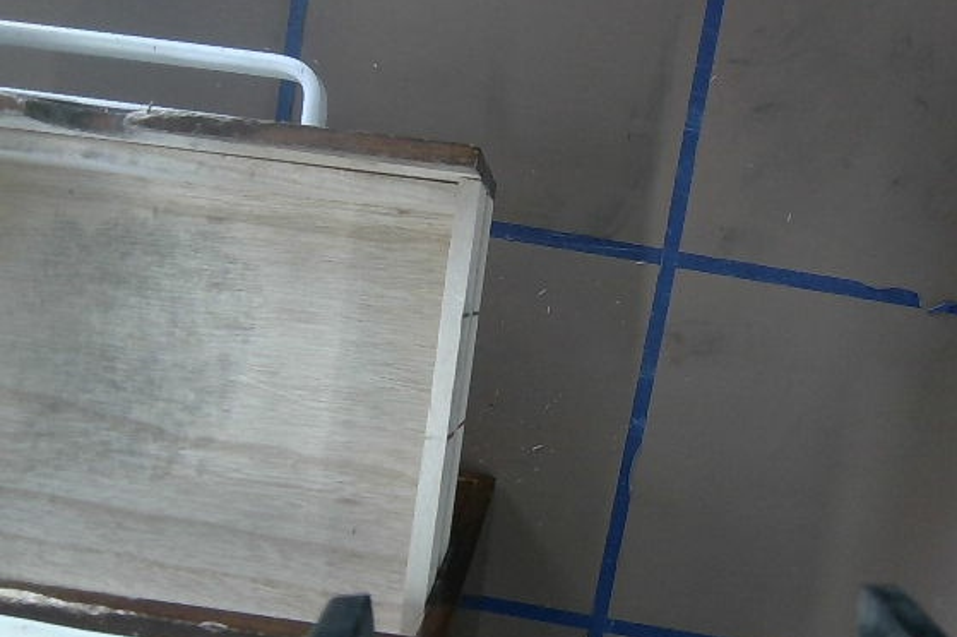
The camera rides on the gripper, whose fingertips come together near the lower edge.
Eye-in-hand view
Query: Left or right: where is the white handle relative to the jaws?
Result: Left
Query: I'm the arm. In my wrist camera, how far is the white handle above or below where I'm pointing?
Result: 16.1cm up
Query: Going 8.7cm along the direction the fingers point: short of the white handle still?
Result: Yes
